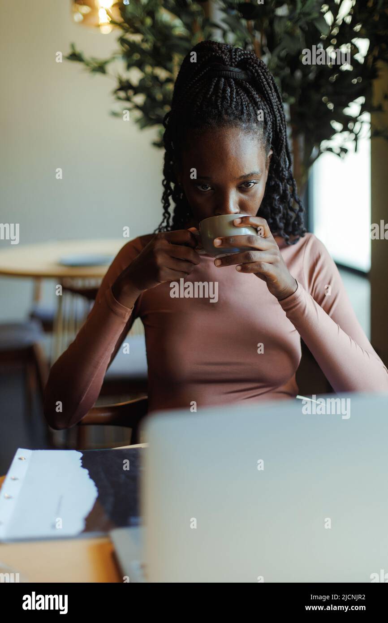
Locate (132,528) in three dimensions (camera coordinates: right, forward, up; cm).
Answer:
(-7, 69, -25)

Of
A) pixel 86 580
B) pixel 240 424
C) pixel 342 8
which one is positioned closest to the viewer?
pixel 240 424

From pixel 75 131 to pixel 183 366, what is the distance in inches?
134

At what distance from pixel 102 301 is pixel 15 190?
3265mm

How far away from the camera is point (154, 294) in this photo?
1228 mm

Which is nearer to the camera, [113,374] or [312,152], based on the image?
[312,152]

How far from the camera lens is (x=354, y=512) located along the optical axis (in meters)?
0.54

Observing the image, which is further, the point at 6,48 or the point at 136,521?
the point at 6,48

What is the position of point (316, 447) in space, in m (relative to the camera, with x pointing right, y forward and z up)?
(0.11, 0.53, -0.12)

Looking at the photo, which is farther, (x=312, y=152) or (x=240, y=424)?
(x=312, y=152)

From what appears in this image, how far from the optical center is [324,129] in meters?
1.65

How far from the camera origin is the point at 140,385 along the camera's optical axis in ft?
7.13

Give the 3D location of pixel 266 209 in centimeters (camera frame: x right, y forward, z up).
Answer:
(16, 129, 22)

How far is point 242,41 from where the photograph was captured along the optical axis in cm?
157

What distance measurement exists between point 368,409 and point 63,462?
489mm

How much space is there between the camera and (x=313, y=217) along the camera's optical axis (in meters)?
3.37

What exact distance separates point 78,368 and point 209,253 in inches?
13.9

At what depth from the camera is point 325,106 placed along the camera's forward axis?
160cm

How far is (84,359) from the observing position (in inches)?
44.8

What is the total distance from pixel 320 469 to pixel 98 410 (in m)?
0.89

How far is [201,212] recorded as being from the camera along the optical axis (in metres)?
1.09

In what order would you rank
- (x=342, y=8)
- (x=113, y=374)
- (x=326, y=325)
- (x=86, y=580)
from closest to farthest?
(x=86, y=580), (x=326, y=325), (x=342, y=8), (x=113, y=374)

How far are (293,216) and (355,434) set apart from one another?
2.75ft
